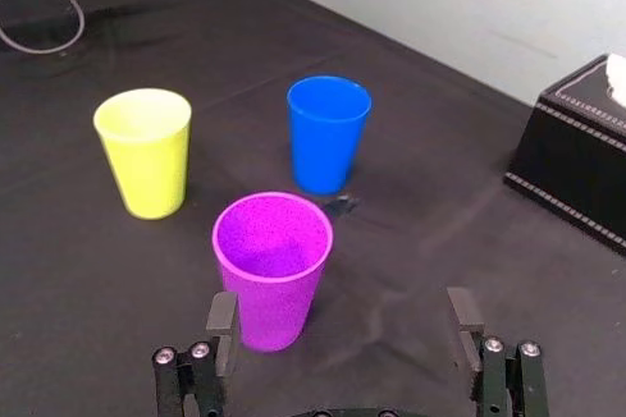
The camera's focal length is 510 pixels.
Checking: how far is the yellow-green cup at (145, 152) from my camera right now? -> Approx. 33.0 cm.
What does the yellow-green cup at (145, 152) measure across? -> Approx. 5.4 cm.
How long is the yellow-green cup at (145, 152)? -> Approx. 9.6 cm.
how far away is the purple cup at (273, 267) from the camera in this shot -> Approx. 32.6 cm.
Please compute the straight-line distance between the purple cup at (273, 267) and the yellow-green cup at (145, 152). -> Approx. 11.2 cm.
